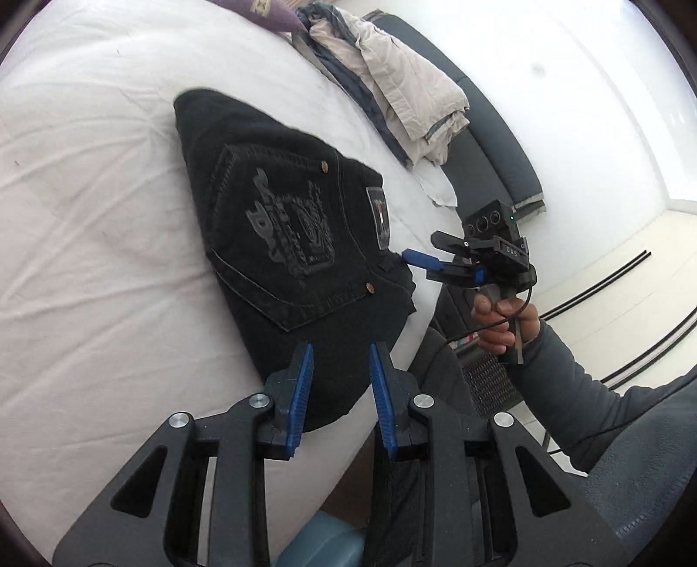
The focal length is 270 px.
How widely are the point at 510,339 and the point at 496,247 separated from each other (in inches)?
4.65

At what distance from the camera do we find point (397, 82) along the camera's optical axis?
93.7 centimetres

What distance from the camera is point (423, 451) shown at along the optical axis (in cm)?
6.3

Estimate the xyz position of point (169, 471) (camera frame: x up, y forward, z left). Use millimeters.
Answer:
(-45, 41, 41)

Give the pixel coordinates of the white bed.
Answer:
(87, 217)

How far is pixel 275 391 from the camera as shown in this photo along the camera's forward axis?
0.273ft

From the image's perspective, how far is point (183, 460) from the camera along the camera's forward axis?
4.7 cm

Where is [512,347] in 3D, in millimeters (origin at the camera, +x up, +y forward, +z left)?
(-83, 281, -213)

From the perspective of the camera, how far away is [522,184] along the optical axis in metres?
1.388

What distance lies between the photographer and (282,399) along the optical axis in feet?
0.256

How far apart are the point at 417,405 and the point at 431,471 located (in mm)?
26

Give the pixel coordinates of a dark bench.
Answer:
(492, 144)

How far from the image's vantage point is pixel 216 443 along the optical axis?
0.200 ft

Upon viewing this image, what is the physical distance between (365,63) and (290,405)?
49.80 inches

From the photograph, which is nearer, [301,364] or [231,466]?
[231,466]

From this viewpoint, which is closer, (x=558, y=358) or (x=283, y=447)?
(x=283, y=447)

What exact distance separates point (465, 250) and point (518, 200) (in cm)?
160.9

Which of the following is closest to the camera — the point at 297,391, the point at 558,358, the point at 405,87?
the point at 297,391

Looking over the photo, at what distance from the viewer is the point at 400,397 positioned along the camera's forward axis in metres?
0.081
